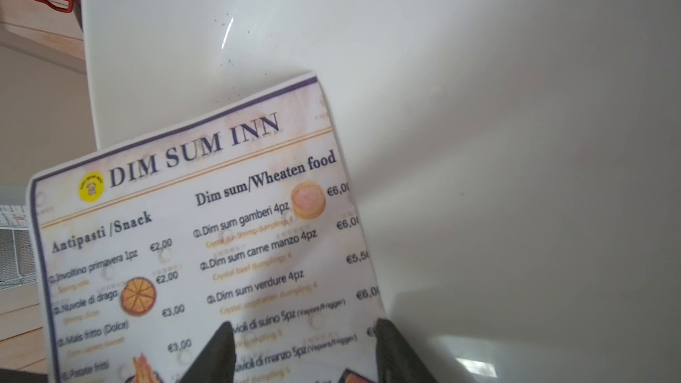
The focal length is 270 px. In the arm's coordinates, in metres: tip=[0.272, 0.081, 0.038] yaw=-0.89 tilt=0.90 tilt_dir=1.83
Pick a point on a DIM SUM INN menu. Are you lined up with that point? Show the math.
DIM SUM INN menu: at (195, 237)
Going straight down, the gripper lands at: (324, 327)
Gap right in the picture ≈ -0.048 m
Gap up in the picture ≈ 0.026 m
Picture right, in the arm's axes = (cos(yaw), sin(yaw)) = (cos(-0.89), sin(-0.89)) = (0.629, -0.777)
Picture up, in the arm's axes = (-sin(yaw), cos(yaw)) = (0.777, 0.629)
Move = gap right · picture right + gap up · picture up = -0.048 · (0.629, -0.777) + 0.026 · (0.777, 0.629) = (-0.010, 0.054) m
New position = tip + move = (0.272, 0.081) + (-0.010, 0.054) = (0.262, 0.135) m
Length of the move = √((-0.010)² + 0.054²) = 0.055 m
Lined up (within 0.02 m)? 0.055 ≥ 0.02, so no
